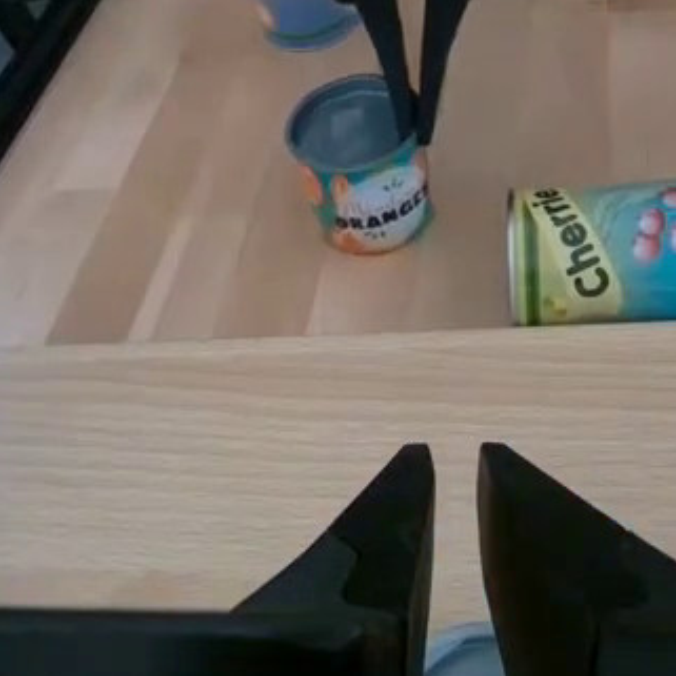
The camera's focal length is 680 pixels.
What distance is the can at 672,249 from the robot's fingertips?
The can at 672,249 is located 166 millimeters from the end effector's fingertips.
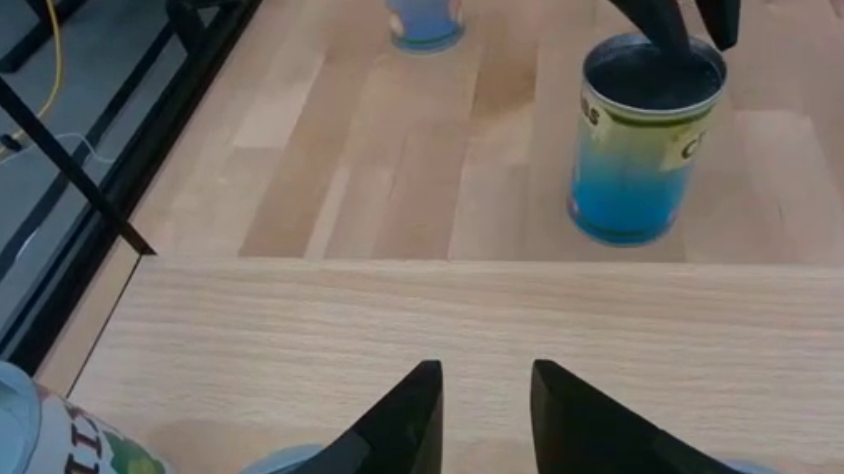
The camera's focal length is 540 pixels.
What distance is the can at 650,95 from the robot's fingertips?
The can at 650,95 is located 200 millimeters from the end effector's fingertips.
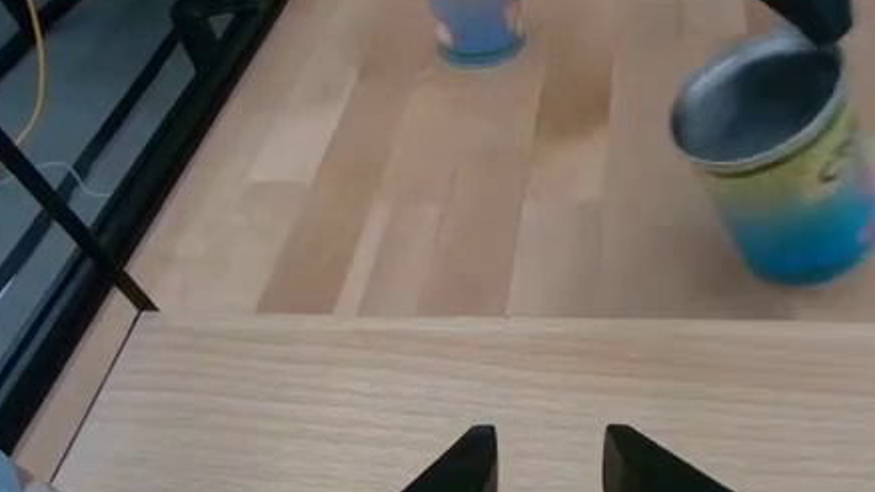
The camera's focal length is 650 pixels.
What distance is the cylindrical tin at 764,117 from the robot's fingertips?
The cylindrical tin at 764,117 is located 207 millimeters from the end effector's fingertips.
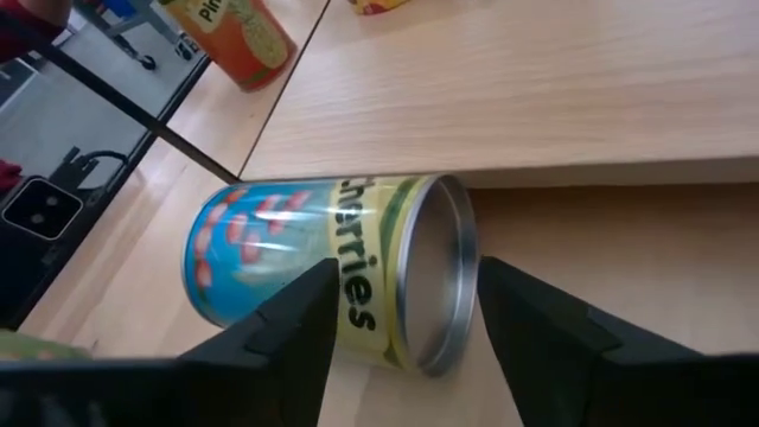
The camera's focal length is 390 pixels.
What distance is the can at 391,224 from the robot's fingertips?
The can at 391,224 is located 18 millimeters from the end effector's fingertips.
